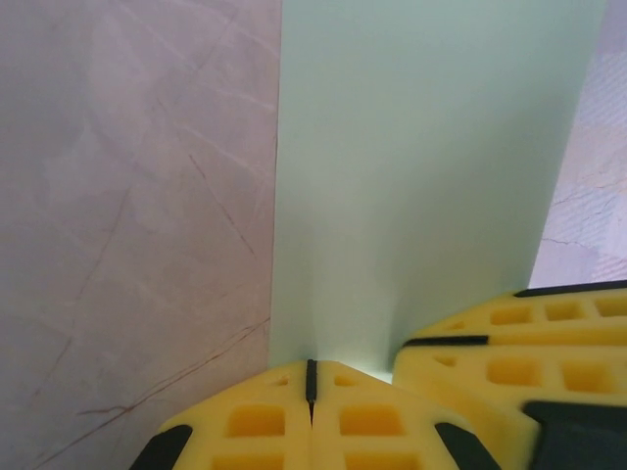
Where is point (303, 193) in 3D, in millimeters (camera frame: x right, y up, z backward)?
(-1, 8, -76)

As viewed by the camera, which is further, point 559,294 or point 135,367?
point 559,294

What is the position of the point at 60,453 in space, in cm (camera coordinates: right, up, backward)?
(-3.9, -3.5, -6.1)

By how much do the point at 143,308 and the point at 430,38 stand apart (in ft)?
0.259

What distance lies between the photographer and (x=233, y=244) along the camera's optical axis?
0.069 m

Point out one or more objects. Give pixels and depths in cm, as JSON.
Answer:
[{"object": "sheet", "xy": [430, 176], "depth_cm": 9.7}]

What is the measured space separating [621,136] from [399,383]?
0.199 meters

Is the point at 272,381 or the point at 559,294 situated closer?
the point at 272,381

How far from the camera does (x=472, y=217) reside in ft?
0.368

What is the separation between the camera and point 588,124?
0.165m

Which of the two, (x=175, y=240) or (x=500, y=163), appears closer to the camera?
(x=175, y=240)

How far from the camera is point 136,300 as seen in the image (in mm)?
61

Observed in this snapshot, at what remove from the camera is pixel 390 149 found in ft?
0.285

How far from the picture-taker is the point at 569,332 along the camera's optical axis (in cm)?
8.4

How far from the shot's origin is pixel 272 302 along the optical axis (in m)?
0.080

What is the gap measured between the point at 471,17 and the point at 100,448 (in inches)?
4.48

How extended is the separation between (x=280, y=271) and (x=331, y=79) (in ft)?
0.126

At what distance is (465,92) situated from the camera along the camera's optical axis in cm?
9.4
